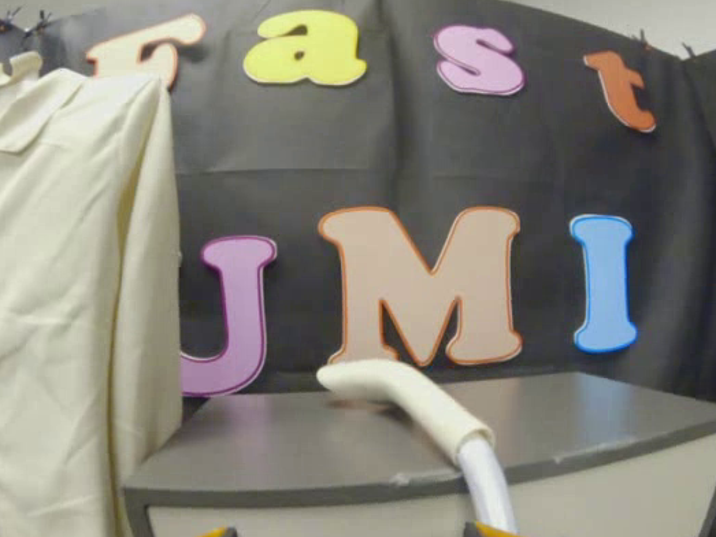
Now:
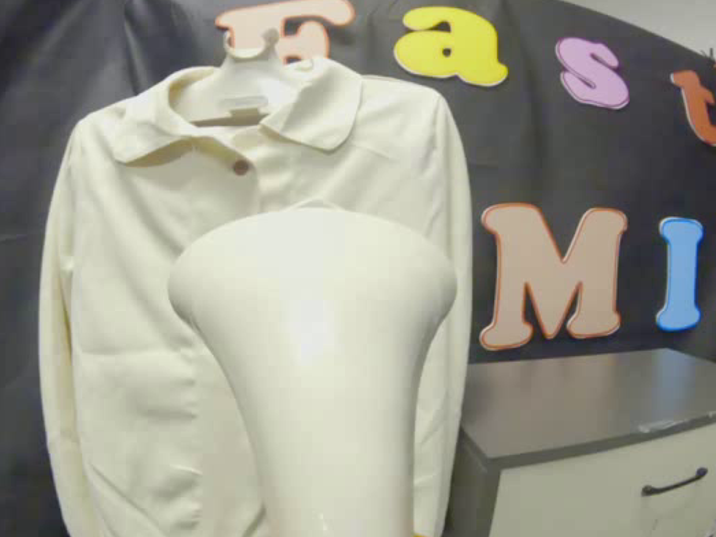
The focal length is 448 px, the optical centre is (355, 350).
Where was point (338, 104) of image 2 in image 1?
[44, 108]
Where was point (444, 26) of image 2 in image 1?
[300, 30]
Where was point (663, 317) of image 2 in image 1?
[584, 336]
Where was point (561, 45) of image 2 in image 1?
[441, 35]
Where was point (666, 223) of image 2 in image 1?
[578, 223]
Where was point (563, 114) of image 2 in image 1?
[437, 107]
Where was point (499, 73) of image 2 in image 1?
[355, 70]
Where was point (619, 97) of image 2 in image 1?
[510, 83]
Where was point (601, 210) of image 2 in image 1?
[481, 210]
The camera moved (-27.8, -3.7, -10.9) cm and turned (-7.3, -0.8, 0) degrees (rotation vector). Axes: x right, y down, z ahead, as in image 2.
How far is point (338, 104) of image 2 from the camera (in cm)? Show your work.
Same point in image 1: (44, 108)
Lens distortion: too large to triangulate
Depth by eye: about 36.4 cm
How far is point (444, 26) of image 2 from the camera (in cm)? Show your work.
Same point in image 1: (300, 30)
Lens distortion: too large to triangulate
Depth by eye: about 67.4 cm
